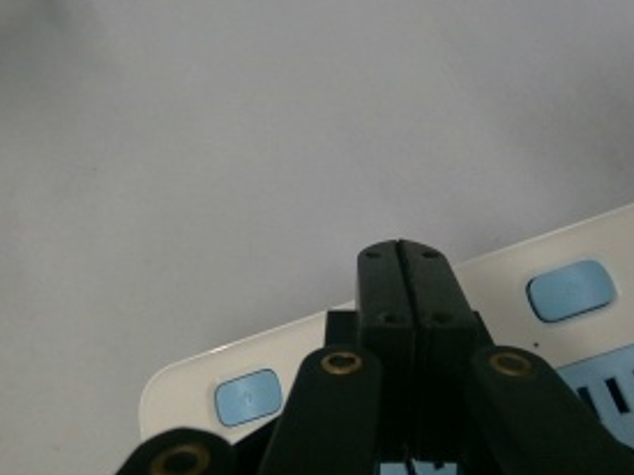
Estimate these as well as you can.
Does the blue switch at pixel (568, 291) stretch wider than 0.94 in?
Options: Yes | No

No

